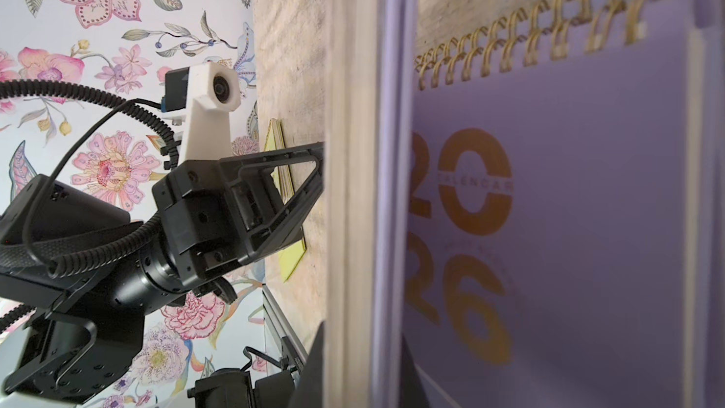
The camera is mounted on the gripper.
### Which way should I jog the tool to line it up with the ribbed black hose @ 72,267, left or right?
left

### Looking at this photo, what's the depth of the ribbed black hose @ 72,267? [cm]
18.7

